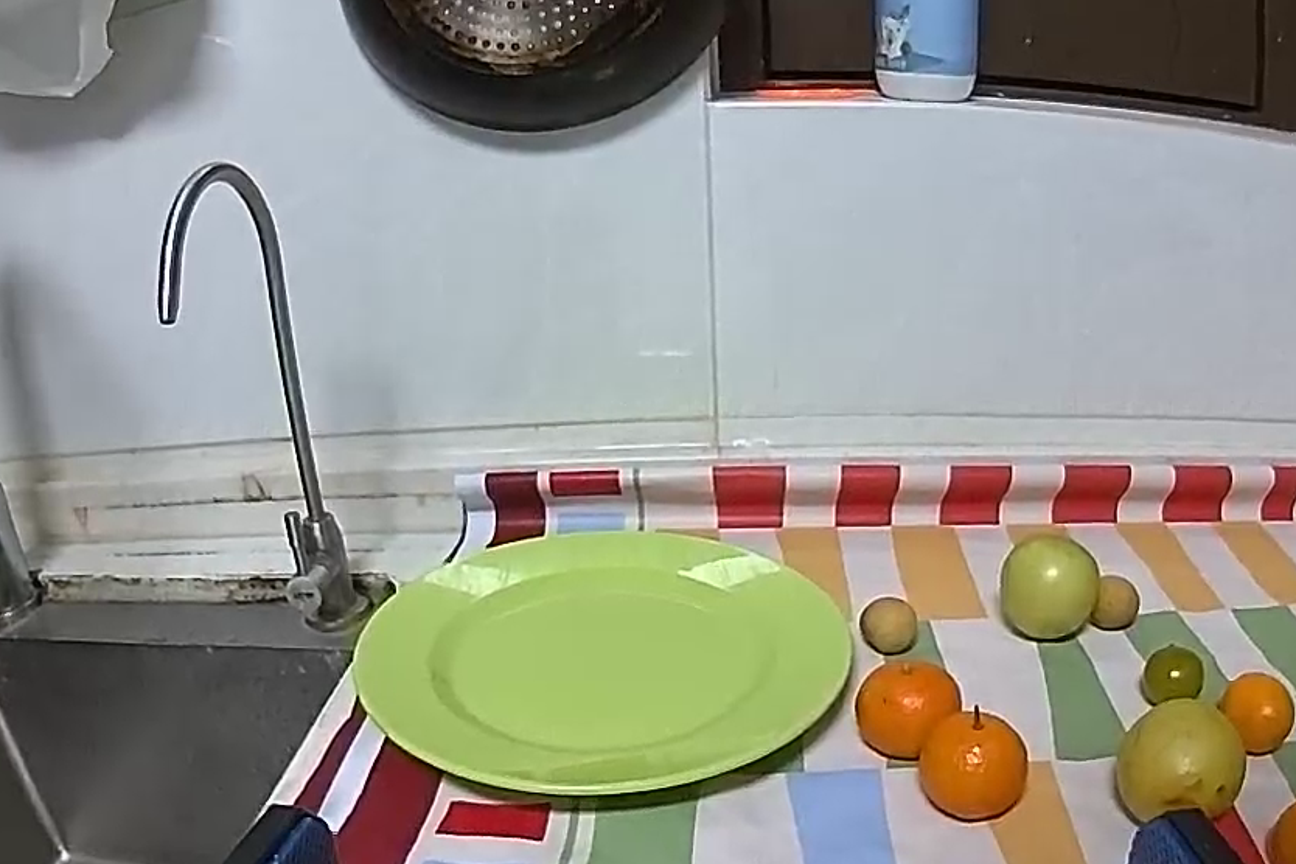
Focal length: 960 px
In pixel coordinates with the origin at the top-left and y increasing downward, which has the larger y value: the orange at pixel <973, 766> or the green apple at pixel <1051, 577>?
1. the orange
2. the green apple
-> 1. the orange
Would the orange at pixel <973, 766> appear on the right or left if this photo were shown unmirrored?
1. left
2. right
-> 2. right
